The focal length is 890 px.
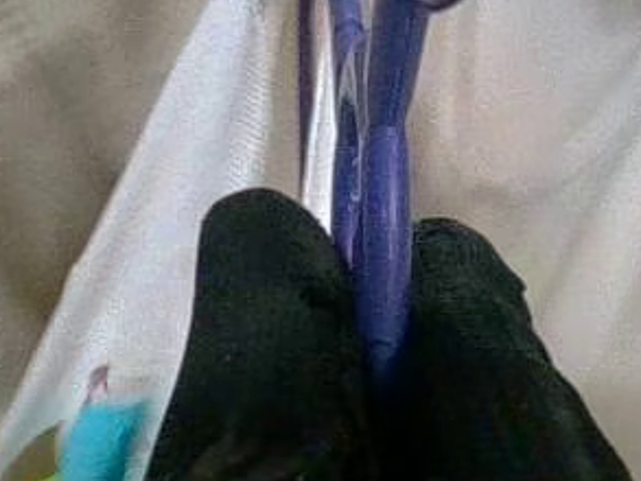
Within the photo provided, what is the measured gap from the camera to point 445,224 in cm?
8.7

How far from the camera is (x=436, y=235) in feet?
0.277

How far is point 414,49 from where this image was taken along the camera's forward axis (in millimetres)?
76

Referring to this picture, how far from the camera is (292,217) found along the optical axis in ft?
0.281

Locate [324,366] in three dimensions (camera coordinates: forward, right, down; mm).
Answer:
(69, 0, 9)

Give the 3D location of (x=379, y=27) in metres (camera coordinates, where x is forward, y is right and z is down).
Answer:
(0.076, 0.005, -0.019)

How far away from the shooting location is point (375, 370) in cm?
7.4

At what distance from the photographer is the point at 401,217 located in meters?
0.079

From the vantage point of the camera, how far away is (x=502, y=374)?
0.070m

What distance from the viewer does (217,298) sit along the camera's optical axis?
0.076 metres

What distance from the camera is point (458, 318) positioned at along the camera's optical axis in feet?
0.243
